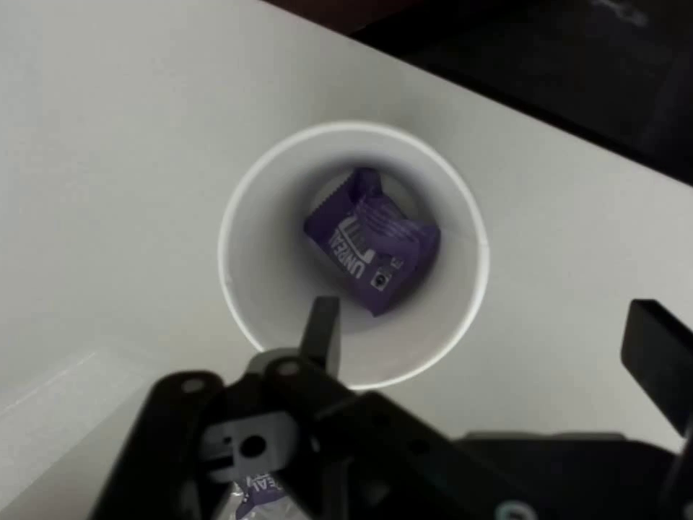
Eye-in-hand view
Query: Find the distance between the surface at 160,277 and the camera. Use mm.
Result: The depth is 311 mm.
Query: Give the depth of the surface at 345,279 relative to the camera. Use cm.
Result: It's about 27.6 cm away.
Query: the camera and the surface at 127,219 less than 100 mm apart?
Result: No
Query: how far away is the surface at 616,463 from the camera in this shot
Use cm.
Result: The depth is 8.7 cm.
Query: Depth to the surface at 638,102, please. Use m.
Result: The camera is 1.090 m from the surface at 638,102.
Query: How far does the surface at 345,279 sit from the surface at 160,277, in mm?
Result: It's about 112 mm.
